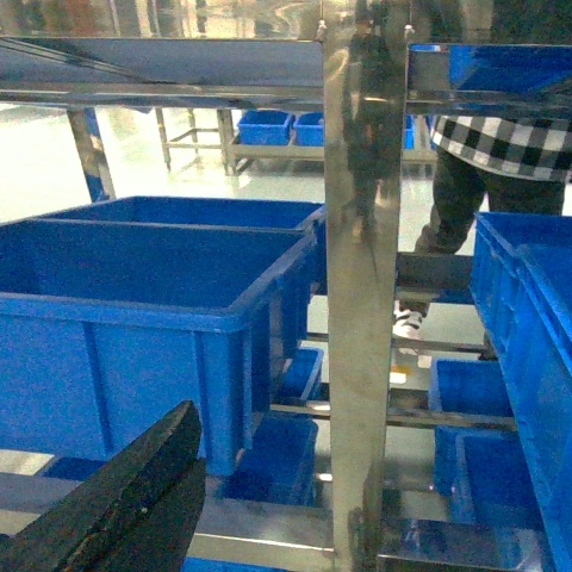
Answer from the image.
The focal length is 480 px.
Input: Left/right offset of the blue box at x=103, y=324 with respect to the end effector, in inches? Roughly is fine.
Output: left 9
Input: What is the projected distance from the fingertips to the blue box at x=103, y=324 along the approach direction, in inches? Roughly is fine.
Output: 10
